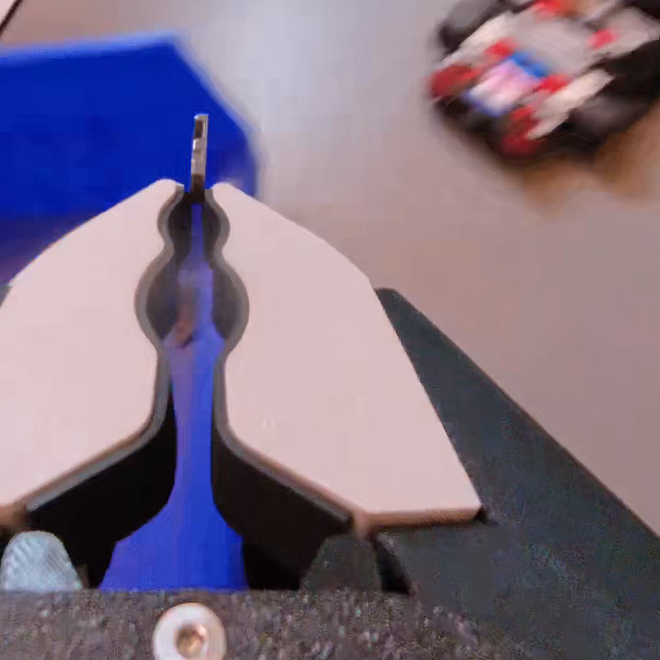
Can you tell me which is farther away, point (94, 230) or point (438, 148)? Answer: point (438, 148)
Q: distance between point (94, 230) and point (147, 173)? I need it in metres. Number only. Answer: 0.144
Where along the depth axis is point (15, 593), counting from the camera? I need it in metres. Number only. Answer: 0.052
Checking: how far is point (147, 173) from my camera right now? I need it in metres. Number only. Answer: 0.231
Tell me how far into the scene point (265, 128) sits, measured from the camera. I need it in metres. Number only. Answer: 0.266
How far apart, point to point, are point (425, 515) and point (15, 593)? I need it in metres. Number only. Answer: 0.042
In terms of depth, which comes first from the camera: point (425, 515) or point (614, 57)? Answer: point (425, 515)
